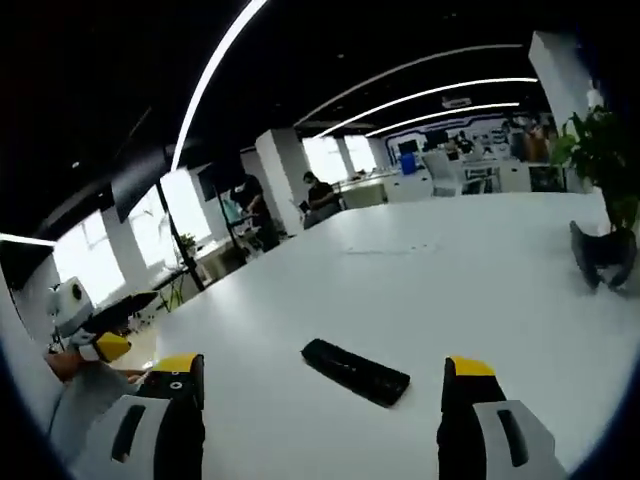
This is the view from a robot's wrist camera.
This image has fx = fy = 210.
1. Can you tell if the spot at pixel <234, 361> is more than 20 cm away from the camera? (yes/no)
Yes.
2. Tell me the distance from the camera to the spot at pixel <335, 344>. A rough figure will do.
Approximately 28 cm.
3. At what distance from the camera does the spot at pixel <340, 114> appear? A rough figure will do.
The depth is 423 cm.
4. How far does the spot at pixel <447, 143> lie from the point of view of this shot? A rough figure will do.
388 cm, roughly.
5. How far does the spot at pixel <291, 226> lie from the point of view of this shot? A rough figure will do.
The depth is 426 cm.
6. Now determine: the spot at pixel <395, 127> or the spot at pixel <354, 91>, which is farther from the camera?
I think the spot at pixel <395, 127>.
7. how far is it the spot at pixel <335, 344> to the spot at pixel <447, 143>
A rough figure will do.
That's roughly 549 cm.
